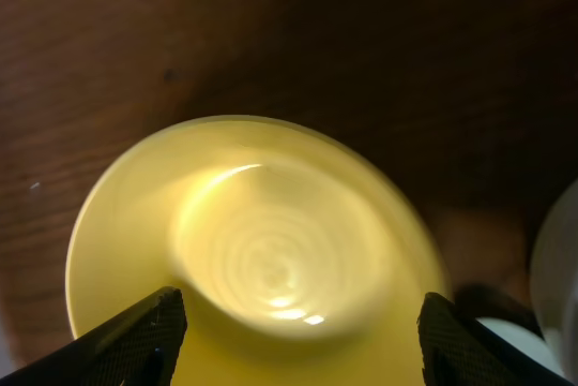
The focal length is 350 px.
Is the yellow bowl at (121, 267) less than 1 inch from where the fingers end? No
